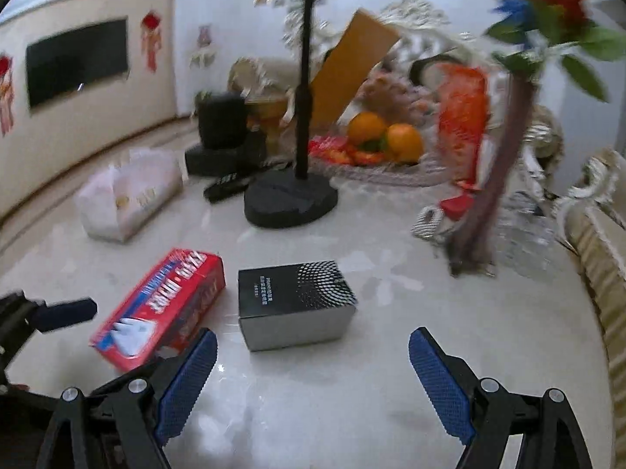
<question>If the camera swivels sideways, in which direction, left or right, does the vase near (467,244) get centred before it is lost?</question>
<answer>right</answer>
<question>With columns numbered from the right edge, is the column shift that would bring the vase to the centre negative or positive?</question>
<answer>positive</answer>
